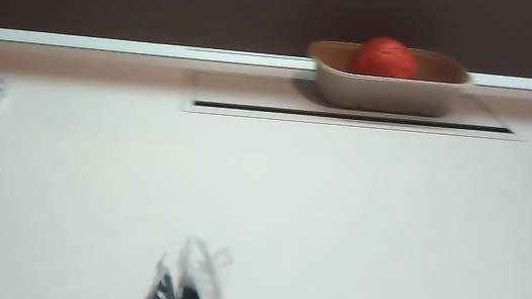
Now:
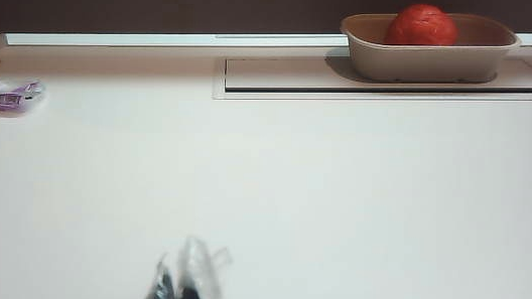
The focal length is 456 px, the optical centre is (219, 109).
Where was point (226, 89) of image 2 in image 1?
[196, 102]
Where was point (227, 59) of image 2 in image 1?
[195, 72]
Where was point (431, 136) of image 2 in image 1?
[388, 164]
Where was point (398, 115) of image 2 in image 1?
[358, 141]
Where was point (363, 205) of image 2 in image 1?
[321, 227]
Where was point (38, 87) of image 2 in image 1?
[1, 83]
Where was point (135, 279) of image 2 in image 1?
[92, 289]
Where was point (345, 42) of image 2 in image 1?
[311, 66]
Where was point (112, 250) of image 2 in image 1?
[70, 257]
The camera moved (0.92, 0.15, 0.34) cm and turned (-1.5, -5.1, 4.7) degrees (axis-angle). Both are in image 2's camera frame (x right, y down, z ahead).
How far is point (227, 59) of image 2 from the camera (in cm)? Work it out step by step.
Match in image 1: (195, 72)
Lens distortion: small
Without the rotation = (195, 72) rotated by (1.5, 5.1, -4.7) degrees = (232, 60)
Parallax in x = 232 - 227 = 5 px, too small to triangulate
Depth ≈ 59.1 cm
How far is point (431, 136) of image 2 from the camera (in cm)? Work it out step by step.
Match in image 1: (388, 164)
Lens distortion: small
Without the rotation = (388, 164) rotated by (1.5, 5.1, -4.7) degrees = (439, 138)
Parallax in x = 439 - 431 = 8 px, too small to triangulate
Depth ≈ 42.9 cm
